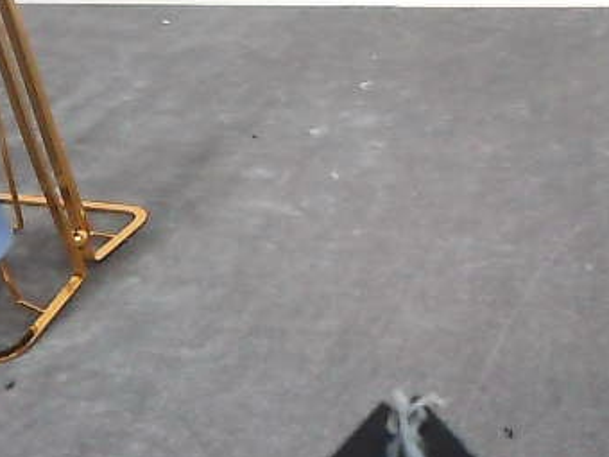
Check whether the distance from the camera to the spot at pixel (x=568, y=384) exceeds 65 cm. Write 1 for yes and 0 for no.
0

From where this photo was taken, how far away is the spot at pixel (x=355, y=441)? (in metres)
approx. 0.111 m

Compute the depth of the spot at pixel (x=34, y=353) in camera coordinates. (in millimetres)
approx. 349 mm

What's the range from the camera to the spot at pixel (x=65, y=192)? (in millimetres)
approx. 383 mm

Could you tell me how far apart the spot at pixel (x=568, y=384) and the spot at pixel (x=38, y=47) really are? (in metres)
approx. 0.553 m

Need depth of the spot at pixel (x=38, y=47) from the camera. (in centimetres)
approx. 70.3 cm

